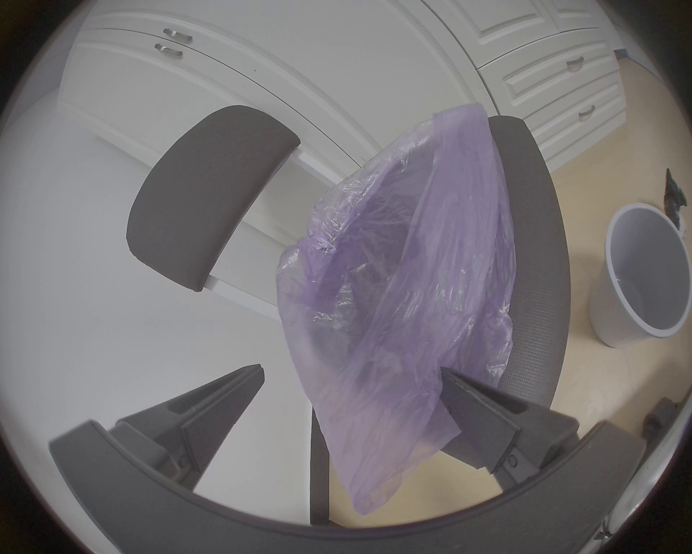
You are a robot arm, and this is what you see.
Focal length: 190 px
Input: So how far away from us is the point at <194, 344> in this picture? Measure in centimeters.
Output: 48.7
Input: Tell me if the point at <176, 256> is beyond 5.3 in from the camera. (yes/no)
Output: yes
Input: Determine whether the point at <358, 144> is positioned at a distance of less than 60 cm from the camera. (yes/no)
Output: yes
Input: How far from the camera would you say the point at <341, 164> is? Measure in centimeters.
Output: 45.5
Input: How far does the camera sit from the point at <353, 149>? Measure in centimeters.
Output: 42.1
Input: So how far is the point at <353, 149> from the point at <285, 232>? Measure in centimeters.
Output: 36.2
